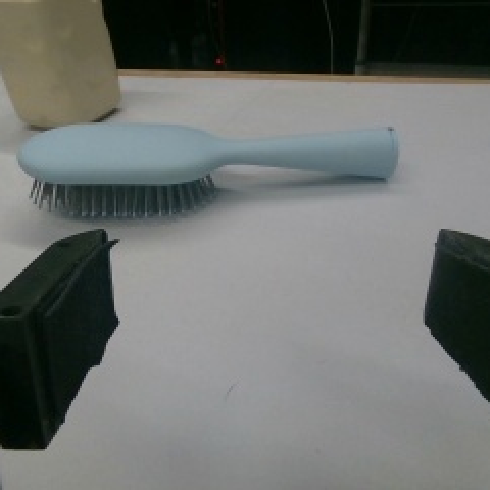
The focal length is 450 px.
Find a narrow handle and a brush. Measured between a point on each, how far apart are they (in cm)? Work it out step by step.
Narrow handle: pixel (350, 152), depth ≈ 26.1 cm
Brush: pixel (109, 168), depth ≈ 23.8 cm
Offset across the image ≈ 13.6 cm
Depth offset = 26.1 − 23.8 = 2.3 cm
Distance = √(offset across the image² + depth offset²) = √(13.6² + 2.3²) = 13.8 cm
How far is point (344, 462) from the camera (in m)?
0.136
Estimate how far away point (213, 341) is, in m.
0.179
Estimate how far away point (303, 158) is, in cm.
26.3
